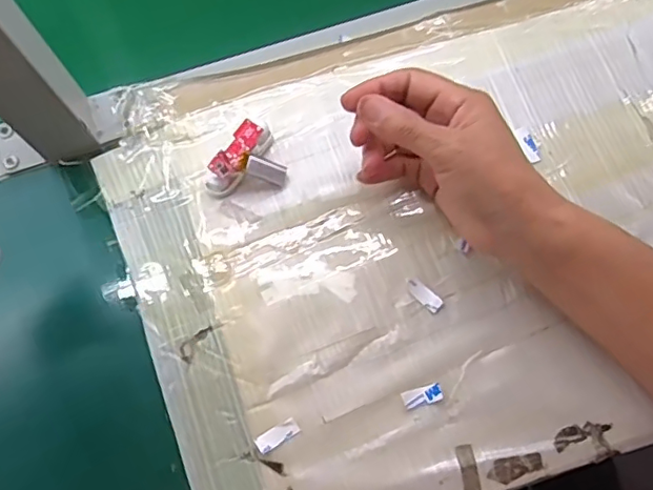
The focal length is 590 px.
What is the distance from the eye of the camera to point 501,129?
34.1 centimetres

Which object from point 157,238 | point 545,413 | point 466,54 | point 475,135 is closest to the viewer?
point 475,135

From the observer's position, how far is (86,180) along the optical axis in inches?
16.84

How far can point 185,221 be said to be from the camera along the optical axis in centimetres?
40.4

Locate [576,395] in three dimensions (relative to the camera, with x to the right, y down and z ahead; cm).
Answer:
(15.4, 9.3, 36.3)

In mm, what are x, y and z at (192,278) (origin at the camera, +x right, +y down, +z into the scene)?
(-88, 22, 390)

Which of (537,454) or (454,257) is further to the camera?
(454,257)

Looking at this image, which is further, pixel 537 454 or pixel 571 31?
pixel 571 31

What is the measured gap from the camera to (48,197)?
43.8 cm

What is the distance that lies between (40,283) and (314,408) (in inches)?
9.08

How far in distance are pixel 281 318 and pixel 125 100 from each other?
19.7 centimetres

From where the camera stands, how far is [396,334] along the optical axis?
37.5cm

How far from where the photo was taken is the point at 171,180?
41.3 centimetres

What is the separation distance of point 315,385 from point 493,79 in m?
0.253

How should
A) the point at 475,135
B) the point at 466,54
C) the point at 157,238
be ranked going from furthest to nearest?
1. the point at 466,54
2. the point at 157,238
3. the point at 475,135

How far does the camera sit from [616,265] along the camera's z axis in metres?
0.322

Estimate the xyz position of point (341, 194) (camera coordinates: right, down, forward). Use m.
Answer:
(0.010, -0.035, 0.406)

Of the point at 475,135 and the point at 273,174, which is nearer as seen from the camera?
the point at 475,135

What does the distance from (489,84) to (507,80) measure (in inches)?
0.54

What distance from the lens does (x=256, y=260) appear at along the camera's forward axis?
0.394 m

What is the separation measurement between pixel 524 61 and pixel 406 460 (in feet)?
0.958

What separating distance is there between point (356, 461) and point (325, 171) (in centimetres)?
19.0

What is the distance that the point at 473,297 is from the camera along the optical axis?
0.382m
